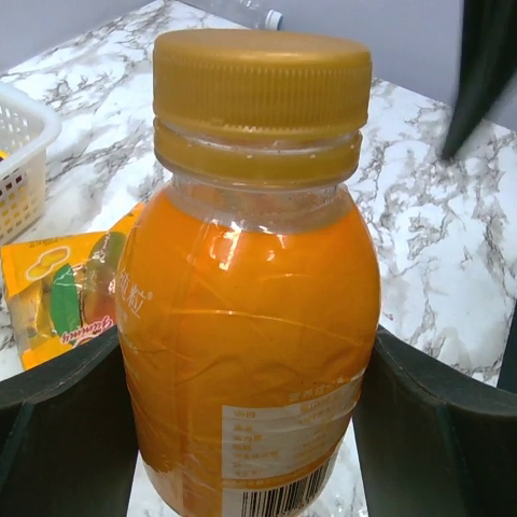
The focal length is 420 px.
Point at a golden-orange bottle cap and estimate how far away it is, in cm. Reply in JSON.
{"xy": [256, 88], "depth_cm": 6.1}
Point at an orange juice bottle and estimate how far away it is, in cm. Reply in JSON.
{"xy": [249, 277], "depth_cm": 7.4}
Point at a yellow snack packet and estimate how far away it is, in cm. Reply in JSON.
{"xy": [60, 277], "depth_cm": 29.9}
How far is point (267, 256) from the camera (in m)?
0.075
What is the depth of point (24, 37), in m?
0.584
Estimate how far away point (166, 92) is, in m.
0.067
